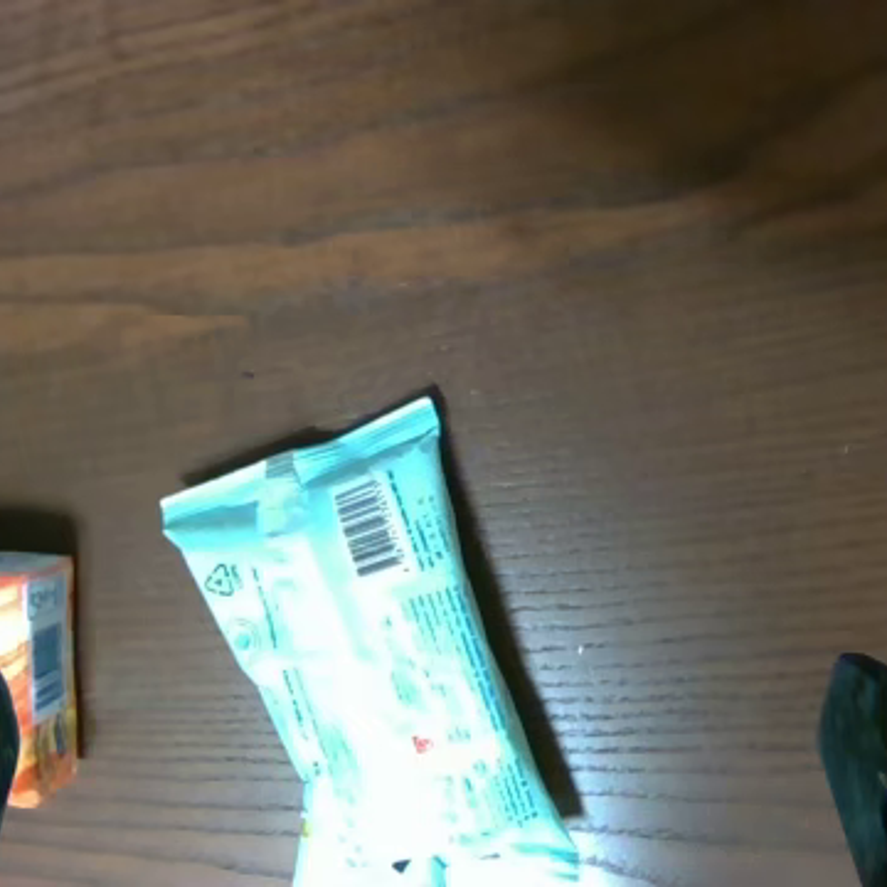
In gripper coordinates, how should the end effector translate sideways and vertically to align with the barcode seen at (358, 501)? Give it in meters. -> left by 0.013 m, then down by 0.033 m
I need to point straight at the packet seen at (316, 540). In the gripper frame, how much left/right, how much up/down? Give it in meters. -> left by 0.024 m, then down by 0.042 m
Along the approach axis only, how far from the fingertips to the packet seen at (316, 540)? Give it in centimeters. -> approx. 11.2 cm
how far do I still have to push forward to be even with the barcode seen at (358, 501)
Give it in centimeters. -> approx. 11.7 cm
